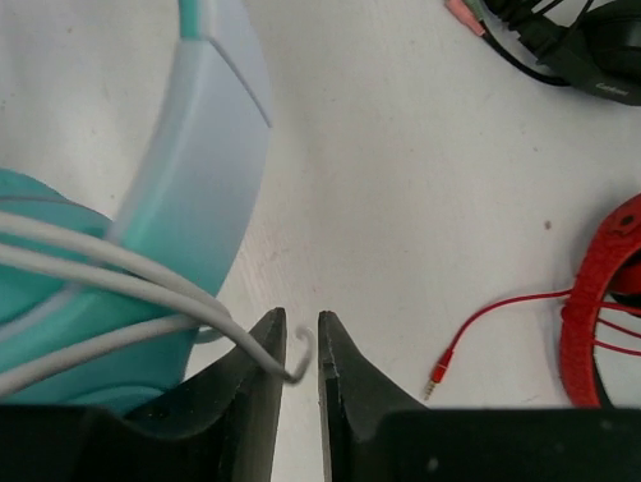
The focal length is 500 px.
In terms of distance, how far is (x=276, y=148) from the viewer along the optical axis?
0.317 meters

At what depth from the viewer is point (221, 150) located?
8.6cm

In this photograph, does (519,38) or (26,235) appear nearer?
(26,235)

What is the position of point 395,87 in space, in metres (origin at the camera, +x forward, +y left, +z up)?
(0.338, -0.050, 0.102)

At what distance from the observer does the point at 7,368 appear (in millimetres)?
70

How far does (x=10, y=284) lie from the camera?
0.074 metres

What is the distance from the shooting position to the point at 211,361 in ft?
0.992

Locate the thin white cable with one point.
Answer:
(79,269)

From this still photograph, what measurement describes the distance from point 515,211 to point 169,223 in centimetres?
32.2

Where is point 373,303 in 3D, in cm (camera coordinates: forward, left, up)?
(33.0, -3.5, -4.1)

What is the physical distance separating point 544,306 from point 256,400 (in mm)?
327

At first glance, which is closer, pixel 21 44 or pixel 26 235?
pixel 26 235

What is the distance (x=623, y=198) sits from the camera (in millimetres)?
383

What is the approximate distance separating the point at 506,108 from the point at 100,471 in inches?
14.66

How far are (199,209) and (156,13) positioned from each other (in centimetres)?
26.2

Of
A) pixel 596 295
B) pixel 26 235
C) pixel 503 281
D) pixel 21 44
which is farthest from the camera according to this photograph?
pixel 503 281

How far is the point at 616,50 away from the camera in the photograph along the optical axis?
12.26 inches

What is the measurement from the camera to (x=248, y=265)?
31.0 cm
